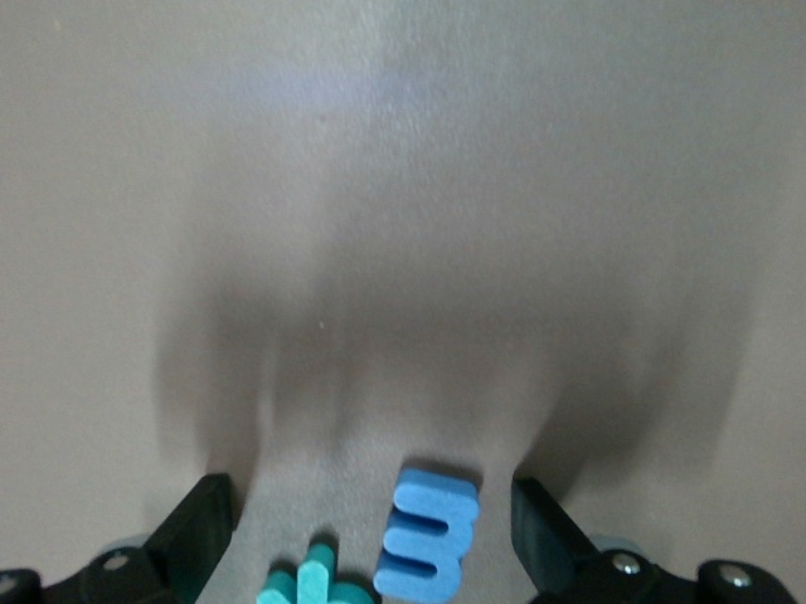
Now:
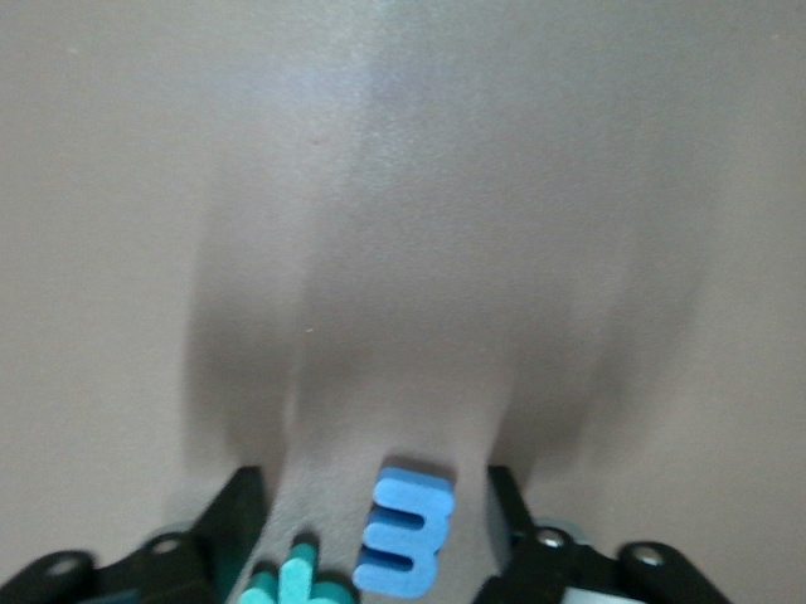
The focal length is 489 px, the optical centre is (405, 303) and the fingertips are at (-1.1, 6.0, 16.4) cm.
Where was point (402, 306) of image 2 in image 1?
[421, 297]
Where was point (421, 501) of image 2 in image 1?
[443, 506]
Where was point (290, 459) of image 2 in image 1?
[304, 460]
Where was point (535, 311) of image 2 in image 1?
[571, 301]
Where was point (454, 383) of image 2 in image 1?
[479, 380]
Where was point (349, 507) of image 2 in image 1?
[369, 510]
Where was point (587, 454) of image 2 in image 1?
[631, 458]
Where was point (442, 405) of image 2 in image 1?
[467, 405]
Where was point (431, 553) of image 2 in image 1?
[455, 559]
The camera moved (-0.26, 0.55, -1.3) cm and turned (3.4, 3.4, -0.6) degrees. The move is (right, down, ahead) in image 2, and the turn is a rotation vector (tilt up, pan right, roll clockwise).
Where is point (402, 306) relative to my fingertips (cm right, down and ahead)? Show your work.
Match in image 1: (421, 297)
Lens distortion: small
Corrected for the turn = (421, 297) rotated by (-3.4, -3.4, 0.6) degrees = (392, 326)
Parallax in y = 326 - 306 = 20 px
Pixels from centre = 326 - 303 = 23 px
Depth = (focal length * move down - pixels from centre * move ahead) / parallax = (489 * 0.55 - 23 * (-1.3)) / 20 = (268.95 - (-29.9)) / 20 = 298.85 / 20 = 14.9 cm
Right of the camera = (x - centre x) * depth / focal length = (402 - 405) * 14.9 / 489 = -0.1 cm
Down from the camera = (y - centre y) * depth / focal length = (306 - 303) * 14.9 / 489 = 0.1 cm
From the fingertips = (right, down, depth) - fingertips = (-0.1, 0.1, 14.9) - (-1.1, 6.0, 16.4) = (1.0, -5.9, -1.5) cm
Between the fingers? no
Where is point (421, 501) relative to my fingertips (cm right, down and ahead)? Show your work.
Match in image 1: (443, 506)
Lens distortion: small
Corrected for the turn = (443, 506) rotated by (-3.4, -3.4, 0.6) degrees = (412, 541)
Parallax in y = 541 - 501 = 40 px
Pixels from centre = 541 - 303 = 238 px
Depth = (focal length * move down - pixels from centre * move ahead) / parallax = (489 * 0.55 - 238 * (-1.3)) / 40 = (268.95 - (-309.4)) / 40 = 578.35 / 40 = 14.5 cm
Right of the camera = (x - centre x) * depth / focal length = (421 - 405) * 14.5 / 489 = 0.5 cm
Down from the camera = (y - centre y) * depth / focal length = (501 - 303) * 14.5 / 489 = 5.9 cm
From the fingertips = (right, down, depth) - fingertips = (0.5, 5.9, 14.5) - (-1.1, 6.0, 16.4) = (1.6, -0.1, -1.9) cm
Between the fingers? yes
